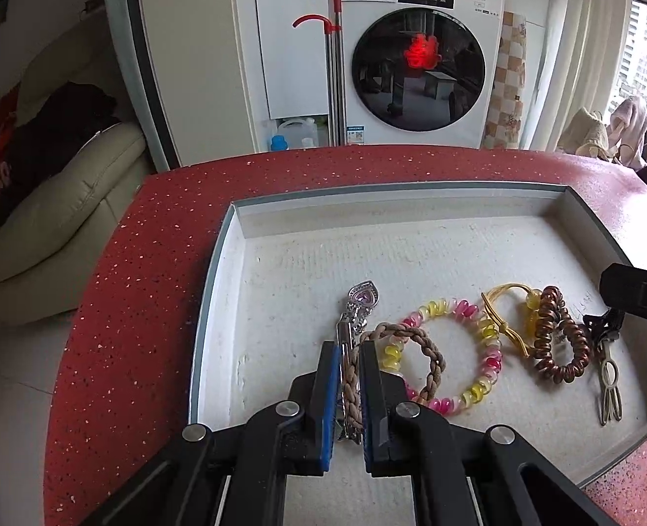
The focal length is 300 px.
shallow white tray pixel - (220, 290)
silver heart-charm clip (x, y) - (360, 310)
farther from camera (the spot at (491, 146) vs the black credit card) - not visible
